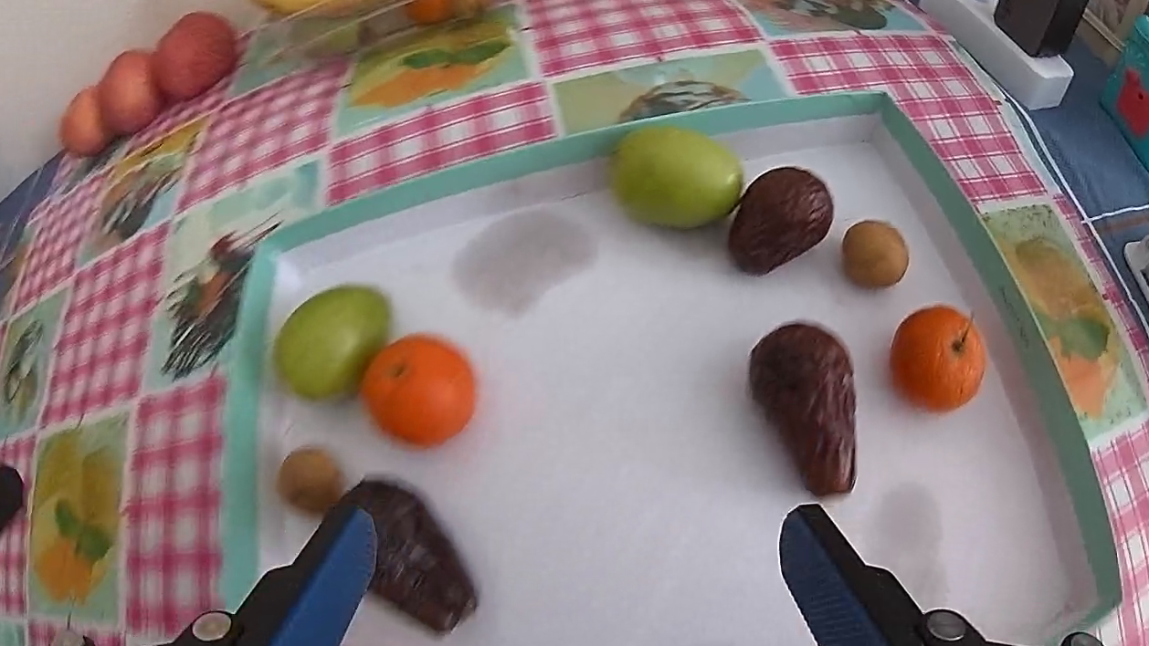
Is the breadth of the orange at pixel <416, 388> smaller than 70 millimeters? yes
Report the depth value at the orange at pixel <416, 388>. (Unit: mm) 171
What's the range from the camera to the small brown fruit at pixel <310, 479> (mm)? 175
